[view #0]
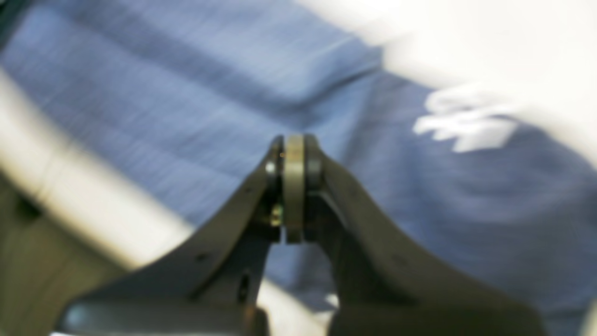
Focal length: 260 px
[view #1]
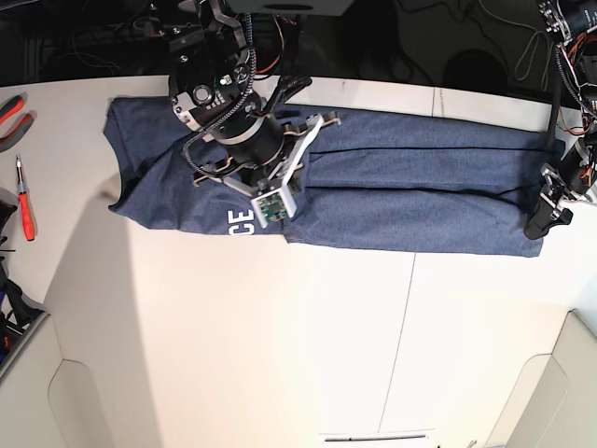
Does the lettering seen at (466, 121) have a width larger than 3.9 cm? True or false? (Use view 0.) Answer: True.
